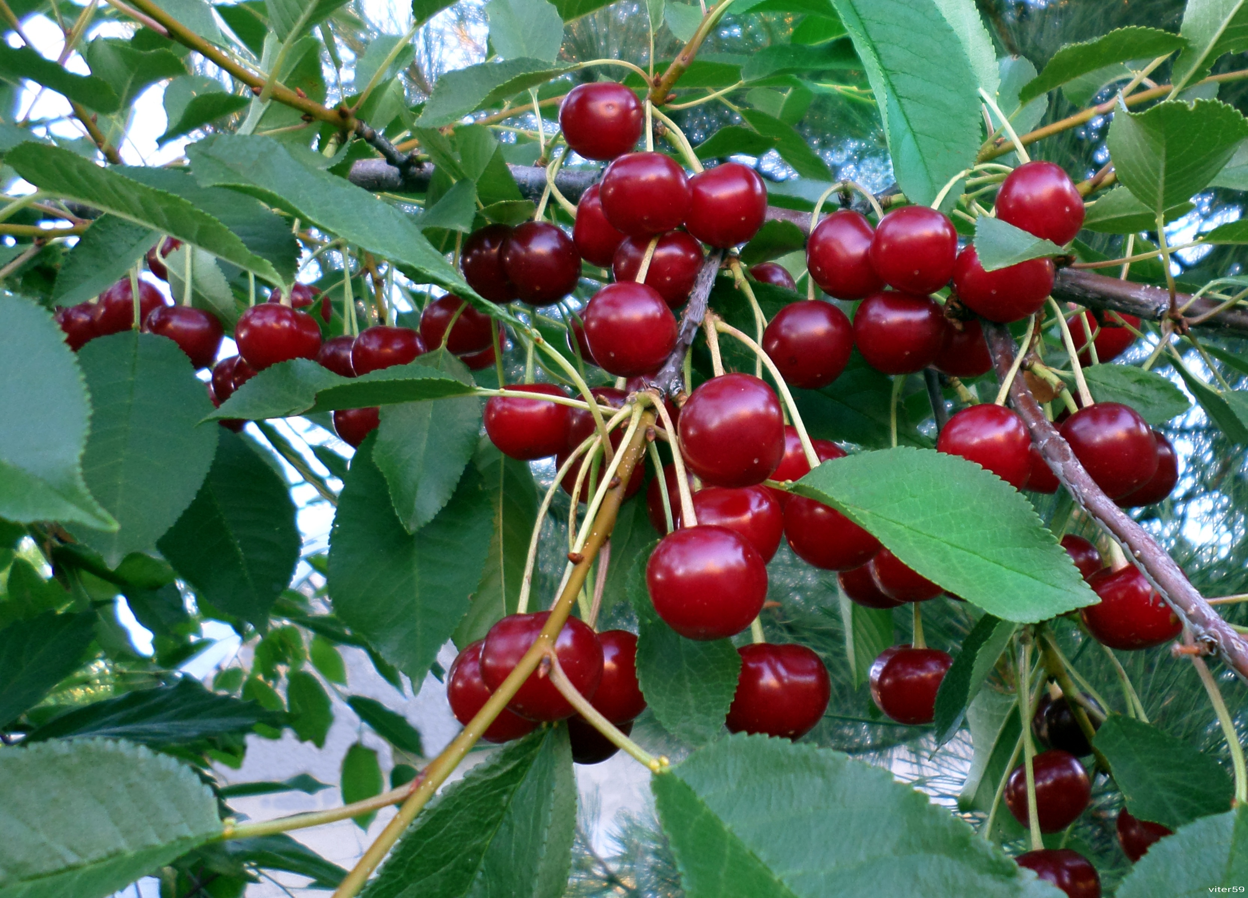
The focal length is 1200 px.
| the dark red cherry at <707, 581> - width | 0.8 inches |
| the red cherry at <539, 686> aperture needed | 0.8 inches |
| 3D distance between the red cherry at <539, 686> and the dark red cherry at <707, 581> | 1.3 inches |
